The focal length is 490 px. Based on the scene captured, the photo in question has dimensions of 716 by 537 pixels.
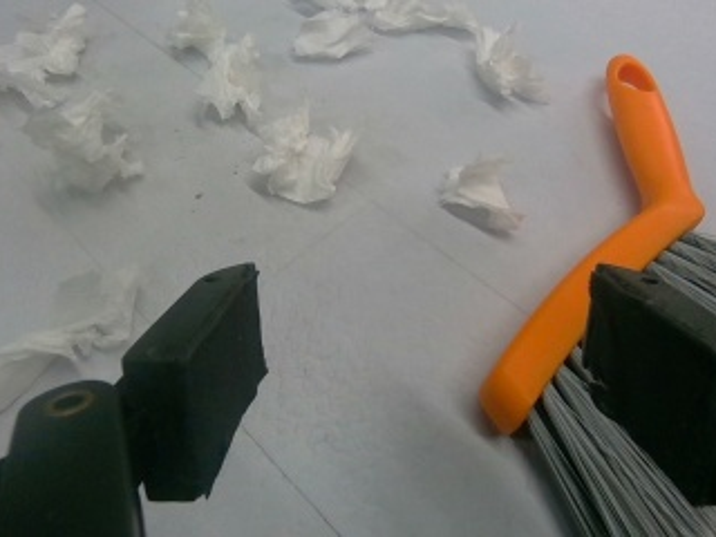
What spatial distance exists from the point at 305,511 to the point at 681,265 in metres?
0.150

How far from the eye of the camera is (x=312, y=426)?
0.143m

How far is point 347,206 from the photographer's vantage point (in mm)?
193

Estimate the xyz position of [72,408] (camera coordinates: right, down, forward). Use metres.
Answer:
(-0.037, 0.018, 0.065)

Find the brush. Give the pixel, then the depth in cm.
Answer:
(620, 245), 16.9 cm

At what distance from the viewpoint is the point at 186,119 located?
0.222 metres

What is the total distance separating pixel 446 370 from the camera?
0.154 meters

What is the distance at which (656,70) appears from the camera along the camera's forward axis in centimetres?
25.6

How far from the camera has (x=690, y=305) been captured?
77 mm

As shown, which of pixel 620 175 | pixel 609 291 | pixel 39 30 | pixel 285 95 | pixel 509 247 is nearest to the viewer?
pixel 609 291

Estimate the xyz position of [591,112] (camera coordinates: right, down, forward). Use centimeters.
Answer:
(11.5, -7.6, 23.3)

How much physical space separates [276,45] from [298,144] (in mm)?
87

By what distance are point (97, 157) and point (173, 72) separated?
0.076 m

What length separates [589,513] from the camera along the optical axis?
127 mm

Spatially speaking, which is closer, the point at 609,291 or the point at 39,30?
the point at 609,291

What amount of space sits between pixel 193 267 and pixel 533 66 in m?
0.202

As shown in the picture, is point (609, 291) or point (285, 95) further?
point (285, 95)

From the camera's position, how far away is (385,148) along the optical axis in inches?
8.40
